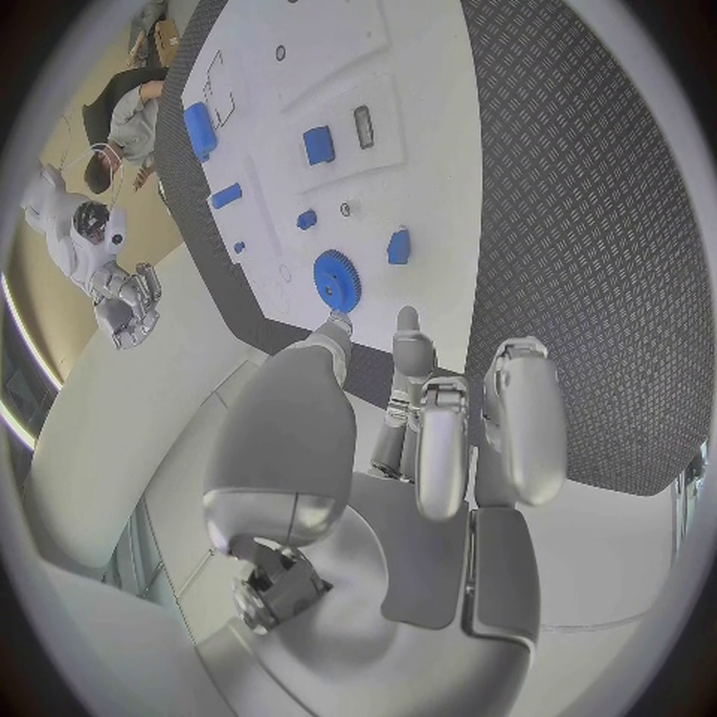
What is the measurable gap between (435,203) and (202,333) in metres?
1.511

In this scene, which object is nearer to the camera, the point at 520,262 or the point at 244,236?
the point at 520,262

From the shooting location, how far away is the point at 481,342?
166 millimetres

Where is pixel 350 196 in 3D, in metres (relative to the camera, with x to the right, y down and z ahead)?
(-0.009, -0.110, 0.148)

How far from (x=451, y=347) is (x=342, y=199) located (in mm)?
150

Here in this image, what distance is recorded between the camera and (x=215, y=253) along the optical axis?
0.361m

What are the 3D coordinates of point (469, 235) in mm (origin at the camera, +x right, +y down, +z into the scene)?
(77, -70, 120)

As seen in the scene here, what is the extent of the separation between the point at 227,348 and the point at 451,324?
1.569 meters

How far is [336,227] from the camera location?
176mm

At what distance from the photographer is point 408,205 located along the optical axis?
0.131m

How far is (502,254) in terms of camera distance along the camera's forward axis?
0.116m

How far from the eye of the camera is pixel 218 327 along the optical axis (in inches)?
48.11

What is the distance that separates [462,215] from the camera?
11.5 centimetres

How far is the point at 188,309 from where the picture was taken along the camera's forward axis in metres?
1.019

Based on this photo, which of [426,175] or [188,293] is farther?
[188,293]

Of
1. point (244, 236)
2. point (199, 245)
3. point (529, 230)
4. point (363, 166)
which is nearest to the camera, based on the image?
point (529, 230)

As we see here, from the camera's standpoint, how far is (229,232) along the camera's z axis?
255 millimetres

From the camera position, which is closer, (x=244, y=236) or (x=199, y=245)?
(x=244, y=236)

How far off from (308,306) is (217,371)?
4.588 ft

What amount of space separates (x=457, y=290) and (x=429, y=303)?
30 mm

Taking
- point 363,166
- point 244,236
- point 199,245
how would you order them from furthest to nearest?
point 199,245, point 244,236, point 363,166

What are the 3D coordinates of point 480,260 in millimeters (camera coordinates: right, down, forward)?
(91, -60, 129)

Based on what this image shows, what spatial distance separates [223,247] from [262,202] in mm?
216
